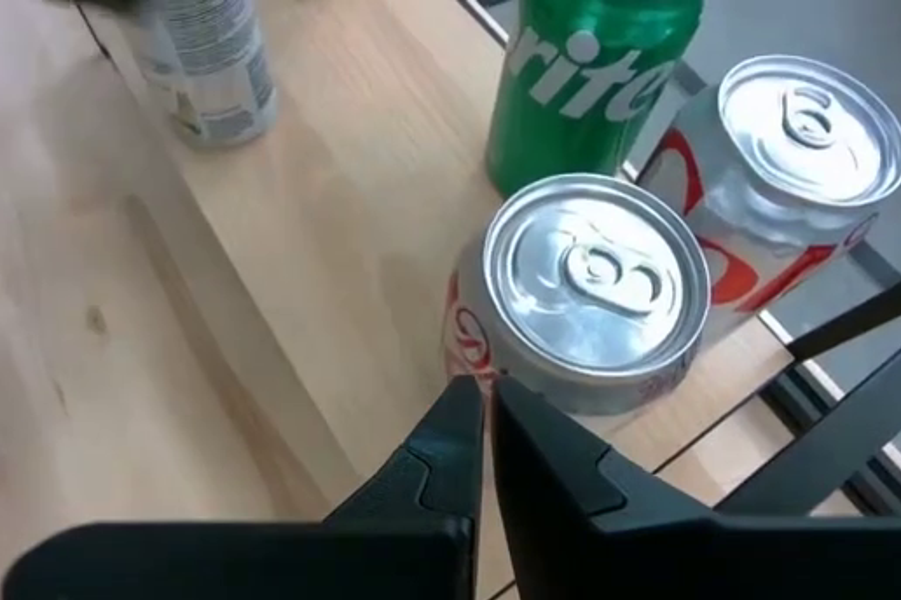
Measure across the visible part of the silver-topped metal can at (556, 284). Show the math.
True size ≈ 5.7 cm
Opposite edges: (461, 256), (700, 328)
Size in the image = √((700 - 461)² + (328 - 256)²) = 250 px
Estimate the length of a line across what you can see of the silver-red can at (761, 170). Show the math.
True size ≈ 6.0 cm
Opposite edges: (705, 90), (826, 263)
Size in the image = √((826 - 705)² + (263 - 90)²) = 211 px
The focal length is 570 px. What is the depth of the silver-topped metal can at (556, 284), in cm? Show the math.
Depth = focal length · true size / size in the image = 570 · 5.7 / 250 = 13.0 cm
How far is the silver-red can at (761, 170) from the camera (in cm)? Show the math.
Depth = focal length · true size / size in the image = 570 · 6.0 / 211 = 16.2 cm
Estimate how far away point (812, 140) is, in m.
0.15
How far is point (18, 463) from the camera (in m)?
0.26
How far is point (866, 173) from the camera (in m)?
0.15
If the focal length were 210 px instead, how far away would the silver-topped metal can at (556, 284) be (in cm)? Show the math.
Depth = focal length · true size / size in the image = 210 · 5.7 / 250 = 4.8 cm
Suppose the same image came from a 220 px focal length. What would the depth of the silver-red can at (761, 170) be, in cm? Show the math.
Depth = focal length · true size / size in the image = 220 · 6.0 / 211 = 6.3 cm
